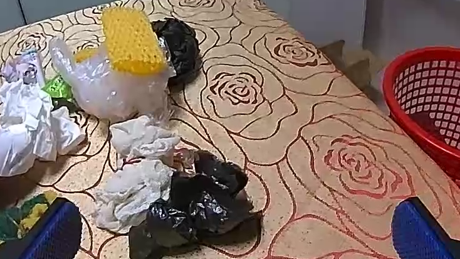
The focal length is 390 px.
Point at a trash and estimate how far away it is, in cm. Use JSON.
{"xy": [138, 136], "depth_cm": 27.6}
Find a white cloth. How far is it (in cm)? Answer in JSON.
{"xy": [125, 199], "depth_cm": 25.2}
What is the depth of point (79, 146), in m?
0.330
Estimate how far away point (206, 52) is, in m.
0.449
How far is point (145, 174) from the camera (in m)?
0.257
